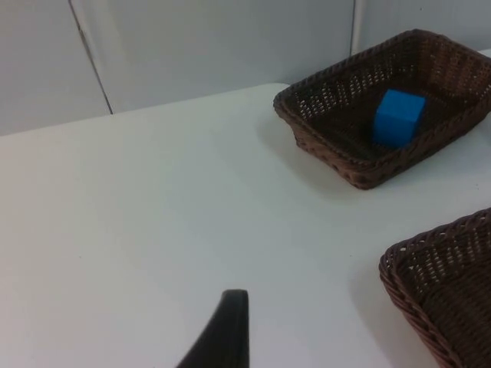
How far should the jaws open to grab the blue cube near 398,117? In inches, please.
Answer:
2.1 in
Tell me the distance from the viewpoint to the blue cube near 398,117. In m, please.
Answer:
0.583 m
